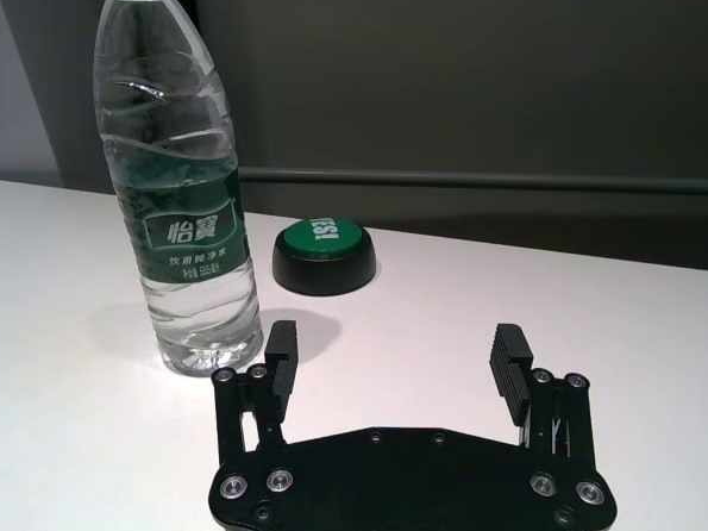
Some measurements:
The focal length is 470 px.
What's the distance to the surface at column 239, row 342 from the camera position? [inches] 10.9 in
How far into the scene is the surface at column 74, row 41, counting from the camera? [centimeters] 60.8 cm
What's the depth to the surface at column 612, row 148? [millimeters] 802 mm
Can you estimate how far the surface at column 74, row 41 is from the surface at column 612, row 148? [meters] 0.831 m
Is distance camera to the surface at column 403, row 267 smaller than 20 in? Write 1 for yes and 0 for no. 1
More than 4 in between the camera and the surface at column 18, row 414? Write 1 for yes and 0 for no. 1
